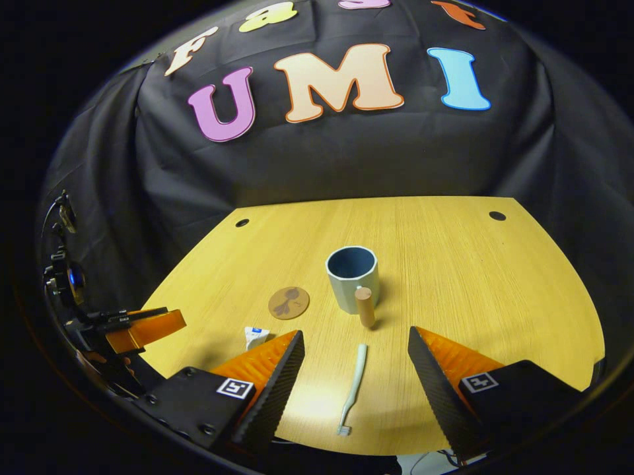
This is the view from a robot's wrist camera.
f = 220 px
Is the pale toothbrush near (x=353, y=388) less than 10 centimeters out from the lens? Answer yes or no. No.
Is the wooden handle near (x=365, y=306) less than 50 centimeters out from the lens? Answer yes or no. Yes.
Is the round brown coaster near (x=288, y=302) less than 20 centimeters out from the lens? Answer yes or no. No.
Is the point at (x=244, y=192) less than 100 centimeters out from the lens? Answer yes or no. Yes.
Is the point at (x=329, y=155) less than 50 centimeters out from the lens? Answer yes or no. No.
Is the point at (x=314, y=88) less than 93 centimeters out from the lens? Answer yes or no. Yes.
